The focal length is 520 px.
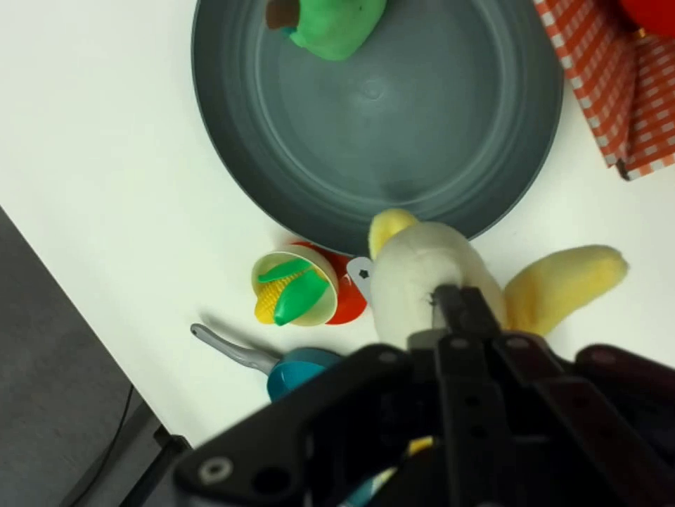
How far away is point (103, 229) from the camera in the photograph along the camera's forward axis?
0.55 m

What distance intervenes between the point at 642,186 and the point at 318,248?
0.842 ft

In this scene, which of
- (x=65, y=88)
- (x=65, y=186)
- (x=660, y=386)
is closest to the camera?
(x=660, y=386)

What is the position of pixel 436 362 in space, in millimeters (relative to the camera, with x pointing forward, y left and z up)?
(118, -23, -25)

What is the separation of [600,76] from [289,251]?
260 mm

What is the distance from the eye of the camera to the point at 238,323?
571 mm

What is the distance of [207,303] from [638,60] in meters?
0.45

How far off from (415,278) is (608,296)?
305mm

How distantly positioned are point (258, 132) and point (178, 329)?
303 millimetres

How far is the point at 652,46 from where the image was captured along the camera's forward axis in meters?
0.29

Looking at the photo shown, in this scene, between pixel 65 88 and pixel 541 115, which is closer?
pixel 541 115

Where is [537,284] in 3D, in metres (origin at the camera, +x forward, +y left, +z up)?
(0.169, -0.067, -0.010)

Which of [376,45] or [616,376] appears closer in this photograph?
[616,376]

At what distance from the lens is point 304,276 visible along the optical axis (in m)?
0.43

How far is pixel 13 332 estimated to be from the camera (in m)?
0.98

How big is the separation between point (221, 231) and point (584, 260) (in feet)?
1.27

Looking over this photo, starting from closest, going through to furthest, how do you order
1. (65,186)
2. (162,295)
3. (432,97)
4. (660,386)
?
(660,386) → (432,97) → (65,186) → (162,295)

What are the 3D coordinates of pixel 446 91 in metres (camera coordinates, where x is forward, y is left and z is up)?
(0.353, -0.076, 0.111)

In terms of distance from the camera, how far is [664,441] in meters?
0.10

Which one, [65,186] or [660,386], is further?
[65,186]

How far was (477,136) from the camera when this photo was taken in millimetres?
361

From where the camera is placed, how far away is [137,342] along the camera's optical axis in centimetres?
65.5

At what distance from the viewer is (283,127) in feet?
1.33
